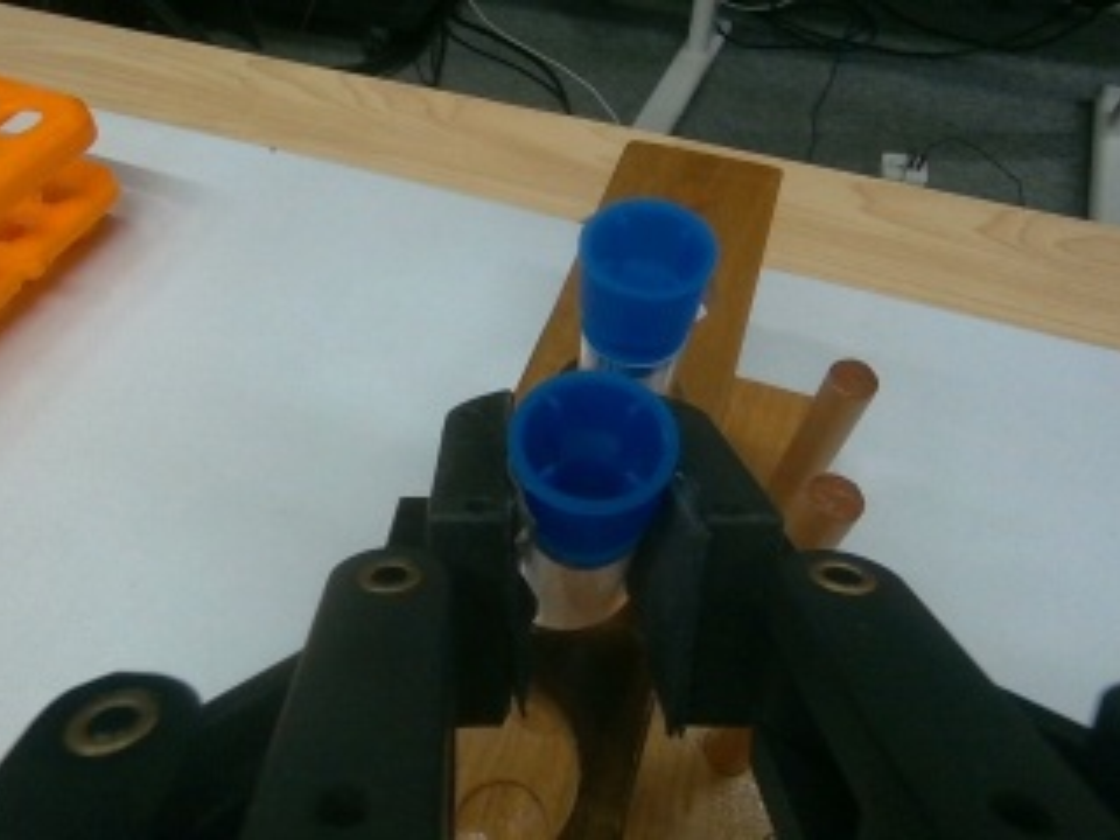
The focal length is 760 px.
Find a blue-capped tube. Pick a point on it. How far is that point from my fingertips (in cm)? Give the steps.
Where the fingertips would meet: at (555, 463), depth ≈ 11.2 cm
Blue-capped tube: at (589, 460), depth ≈ 8.6 cm
Forward = object depth - fingertip depth = 8.6 - 11.2 = -2.6 cm
Right of the fingertips ≈ 0.2 cm
Down from the fingertips ≈ -0.2 cm
Distance = √(forward² + right² + down²) = √((-2.6)² + 0.2² + (-0.2)²) = 2.6 cm
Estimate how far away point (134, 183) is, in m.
0.310
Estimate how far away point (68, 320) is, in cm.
26.5
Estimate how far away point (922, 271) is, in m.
0.293
